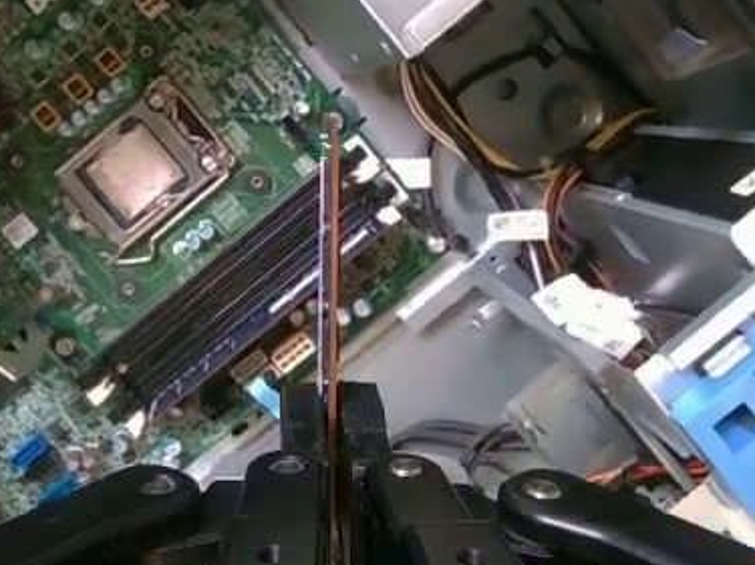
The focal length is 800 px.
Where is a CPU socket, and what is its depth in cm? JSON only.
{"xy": [158, 159], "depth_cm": 34.9}
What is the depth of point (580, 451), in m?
0.33
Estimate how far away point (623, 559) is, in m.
0.09
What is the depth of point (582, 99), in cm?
36.8
